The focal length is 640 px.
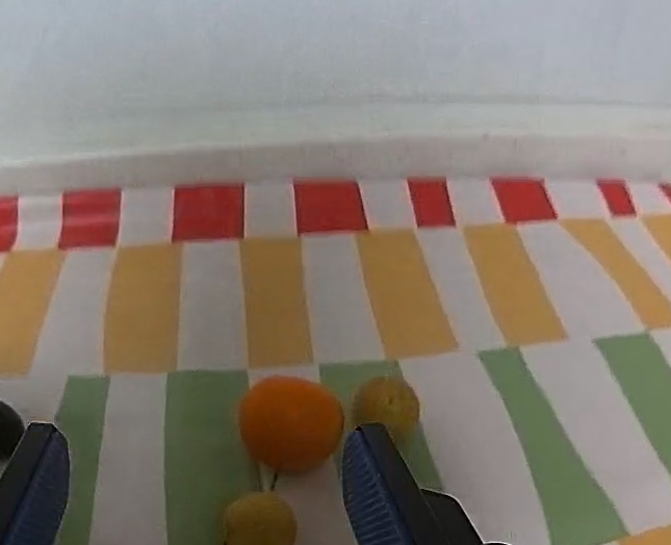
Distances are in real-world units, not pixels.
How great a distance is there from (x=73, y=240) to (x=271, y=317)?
0.465 ft

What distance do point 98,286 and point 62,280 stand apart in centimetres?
2.3

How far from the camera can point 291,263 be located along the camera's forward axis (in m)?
0.361

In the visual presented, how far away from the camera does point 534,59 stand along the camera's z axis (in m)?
0.409

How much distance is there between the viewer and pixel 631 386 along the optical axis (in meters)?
0.295

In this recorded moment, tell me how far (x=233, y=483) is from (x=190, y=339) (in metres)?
0.088

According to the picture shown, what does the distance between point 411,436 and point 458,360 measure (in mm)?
56

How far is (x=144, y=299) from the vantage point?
32.8 centimetres

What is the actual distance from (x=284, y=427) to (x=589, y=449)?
139 millimetres

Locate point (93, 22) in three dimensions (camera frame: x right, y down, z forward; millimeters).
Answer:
(-137, -148, 337)

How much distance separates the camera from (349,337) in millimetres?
315

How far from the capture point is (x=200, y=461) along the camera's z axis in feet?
0.812

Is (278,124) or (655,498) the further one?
(278,124)

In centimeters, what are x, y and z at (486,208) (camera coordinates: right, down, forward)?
(10.0, -4.1, 41.3)

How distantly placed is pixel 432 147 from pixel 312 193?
0.281 ft

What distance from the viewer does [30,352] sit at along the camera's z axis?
0.289 meters

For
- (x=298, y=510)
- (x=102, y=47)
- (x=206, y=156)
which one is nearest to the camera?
(x=298, y=510)

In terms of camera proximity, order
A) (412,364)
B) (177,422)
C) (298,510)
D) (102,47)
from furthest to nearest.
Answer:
(102,47) > (412,364) > (177,422) > (298,510)

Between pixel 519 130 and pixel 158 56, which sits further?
pixel 519 130

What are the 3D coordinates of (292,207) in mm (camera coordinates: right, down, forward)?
(-26, -40, 396)

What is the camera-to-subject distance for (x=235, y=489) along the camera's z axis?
238mm

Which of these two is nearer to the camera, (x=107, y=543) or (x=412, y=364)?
(x=107, y=543)

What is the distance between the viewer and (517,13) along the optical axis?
0.387m
